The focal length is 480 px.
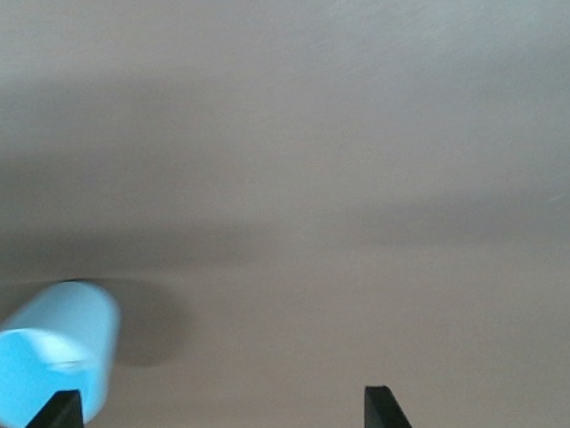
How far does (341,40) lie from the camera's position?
12.00 inches

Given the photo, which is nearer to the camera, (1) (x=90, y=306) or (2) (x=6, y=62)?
(2) (x=6, y=62)

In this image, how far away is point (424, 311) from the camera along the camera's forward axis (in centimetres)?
37.7

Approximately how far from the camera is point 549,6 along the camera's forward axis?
0.309 meters

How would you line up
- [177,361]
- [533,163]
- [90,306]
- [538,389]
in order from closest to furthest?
1. [90,306]
2. [533,163]
3. [177,361]
4. [538,389]

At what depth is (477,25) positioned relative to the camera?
0.309m

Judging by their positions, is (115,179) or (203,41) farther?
(115,179)

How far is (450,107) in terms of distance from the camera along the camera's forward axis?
0.325 meters

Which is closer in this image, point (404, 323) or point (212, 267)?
point (212, 267)

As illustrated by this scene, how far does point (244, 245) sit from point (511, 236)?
19.7 centimetres

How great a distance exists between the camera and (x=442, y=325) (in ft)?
1.256

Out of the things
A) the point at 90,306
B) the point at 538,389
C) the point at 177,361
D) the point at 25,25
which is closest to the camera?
the point at 25,25

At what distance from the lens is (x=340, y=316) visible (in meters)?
0.373

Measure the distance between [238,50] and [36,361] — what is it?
25.2cm

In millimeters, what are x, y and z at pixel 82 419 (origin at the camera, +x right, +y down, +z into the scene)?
(-64, 65, 145)

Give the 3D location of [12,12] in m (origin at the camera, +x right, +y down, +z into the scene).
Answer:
(-0.166, -0.122, 0.281)

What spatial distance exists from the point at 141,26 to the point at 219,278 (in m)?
0.180

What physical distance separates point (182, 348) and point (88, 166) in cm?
15.7

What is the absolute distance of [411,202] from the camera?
1.133 feet

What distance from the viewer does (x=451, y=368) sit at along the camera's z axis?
397mm

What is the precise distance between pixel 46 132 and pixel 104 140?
38 millimetres

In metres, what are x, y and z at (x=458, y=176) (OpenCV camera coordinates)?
(0.121, -0.026, 0.342)

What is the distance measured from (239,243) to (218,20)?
0.150m
